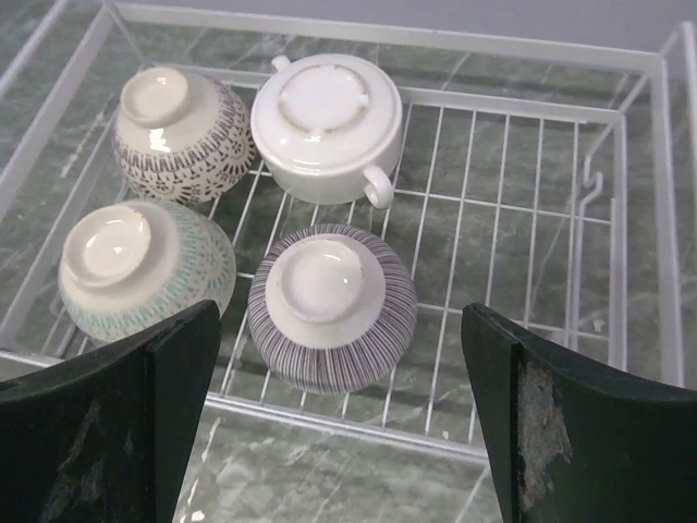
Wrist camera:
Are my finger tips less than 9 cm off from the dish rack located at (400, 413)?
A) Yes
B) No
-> B) No
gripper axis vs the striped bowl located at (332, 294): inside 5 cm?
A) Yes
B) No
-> B) No
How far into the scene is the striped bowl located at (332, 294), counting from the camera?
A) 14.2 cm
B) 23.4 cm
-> B) 23.4 cm
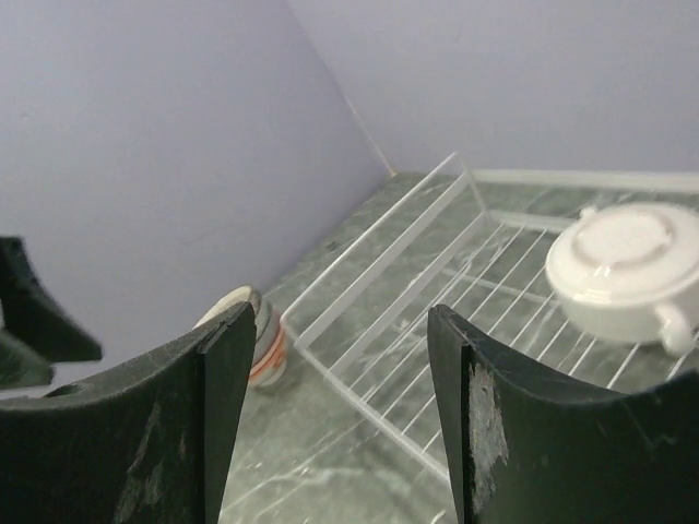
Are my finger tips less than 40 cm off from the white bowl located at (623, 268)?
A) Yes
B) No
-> A) Yes
